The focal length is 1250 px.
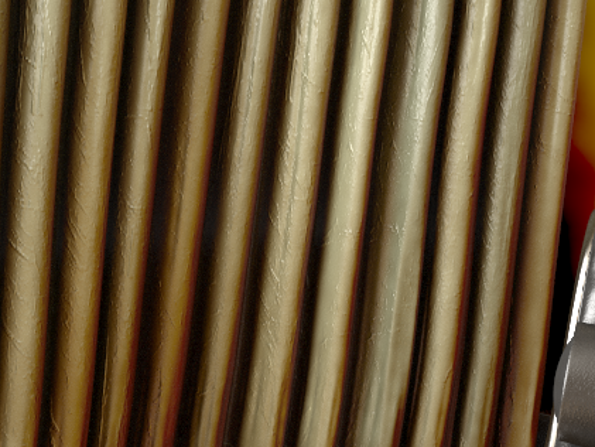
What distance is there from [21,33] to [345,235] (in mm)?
664

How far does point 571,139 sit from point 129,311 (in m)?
0.98

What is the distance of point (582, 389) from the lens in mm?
1341

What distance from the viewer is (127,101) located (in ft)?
6.30

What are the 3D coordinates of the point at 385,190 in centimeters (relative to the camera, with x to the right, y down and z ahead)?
(15, -6, 218)

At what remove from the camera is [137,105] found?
1.91 metres

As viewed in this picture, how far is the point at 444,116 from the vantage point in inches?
85.7

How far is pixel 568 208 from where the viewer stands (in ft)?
8.25

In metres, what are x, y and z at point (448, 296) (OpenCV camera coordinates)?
(0.27, 0.13, 2.23)

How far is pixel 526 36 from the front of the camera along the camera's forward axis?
2144 mm

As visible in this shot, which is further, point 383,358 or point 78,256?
point 383,358

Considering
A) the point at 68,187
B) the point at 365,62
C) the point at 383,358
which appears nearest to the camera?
the point at 68,187

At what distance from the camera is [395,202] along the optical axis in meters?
2.18

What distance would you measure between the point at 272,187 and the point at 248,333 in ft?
0.91

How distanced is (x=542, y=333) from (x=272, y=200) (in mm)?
579

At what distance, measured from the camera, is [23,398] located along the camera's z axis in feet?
6.31

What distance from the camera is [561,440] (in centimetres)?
139

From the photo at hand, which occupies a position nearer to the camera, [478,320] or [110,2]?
[110,2]

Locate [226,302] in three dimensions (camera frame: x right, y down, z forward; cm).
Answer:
(-12, 13, 214)

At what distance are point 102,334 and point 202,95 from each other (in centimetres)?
41

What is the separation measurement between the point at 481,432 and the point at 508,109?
0.59 metres

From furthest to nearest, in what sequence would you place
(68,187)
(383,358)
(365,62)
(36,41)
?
(383,358)
(365,62)
(68,187)
(36,41)

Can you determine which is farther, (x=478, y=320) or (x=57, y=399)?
(x=478, y=320)
